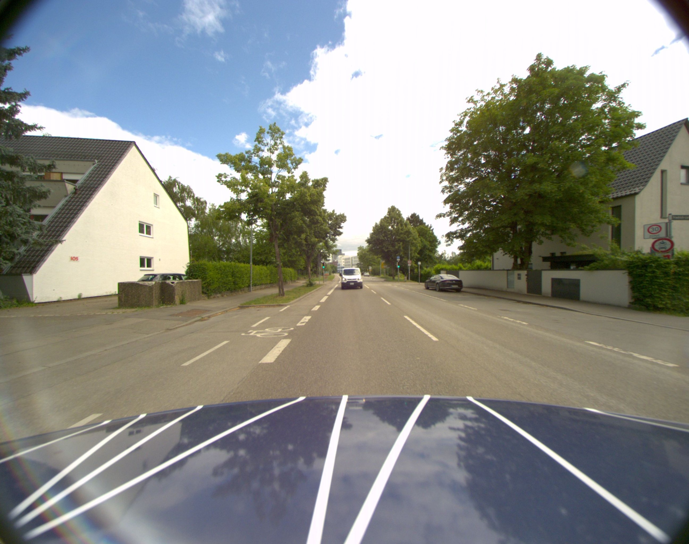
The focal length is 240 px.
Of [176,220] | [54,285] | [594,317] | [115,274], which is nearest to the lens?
[594,317]

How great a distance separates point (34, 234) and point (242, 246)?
24.5 m

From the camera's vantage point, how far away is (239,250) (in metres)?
34.6

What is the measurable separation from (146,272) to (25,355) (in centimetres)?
1711

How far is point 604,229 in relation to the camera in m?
16.4

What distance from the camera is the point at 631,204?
15.0 meters

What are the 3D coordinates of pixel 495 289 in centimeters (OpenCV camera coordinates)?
(1186, 121, 1915)

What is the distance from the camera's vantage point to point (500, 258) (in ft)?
83.0

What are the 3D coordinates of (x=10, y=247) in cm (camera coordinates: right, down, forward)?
(-1463, -119, 1055)

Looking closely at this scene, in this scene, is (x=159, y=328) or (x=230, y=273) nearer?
(x=159, y=328)

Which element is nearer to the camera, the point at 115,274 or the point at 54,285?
the point at 54,285

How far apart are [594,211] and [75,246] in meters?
29.0

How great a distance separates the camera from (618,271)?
10.8 m

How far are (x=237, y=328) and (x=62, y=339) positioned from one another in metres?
4.13

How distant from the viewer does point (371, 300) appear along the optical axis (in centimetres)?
1379

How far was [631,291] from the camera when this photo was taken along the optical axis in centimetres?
1002

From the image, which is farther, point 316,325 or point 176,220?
point 176,220

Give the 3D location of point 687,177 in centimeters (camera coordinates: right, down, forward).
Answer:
(2252, -643, 1597)

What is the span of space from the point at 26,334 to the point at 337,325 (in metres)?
8.51

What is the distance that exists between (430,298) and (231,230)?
2931 centimetres

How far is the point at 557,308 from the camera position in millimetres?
10962

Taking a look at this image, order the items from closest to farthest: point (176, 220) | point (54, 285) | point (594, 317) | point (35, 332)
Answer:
1. point (35, 332)
2. point (594, 317)
3. point (54, 285)
4. point (176, 220)

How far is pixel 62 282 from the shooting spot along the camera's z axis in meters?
13.0
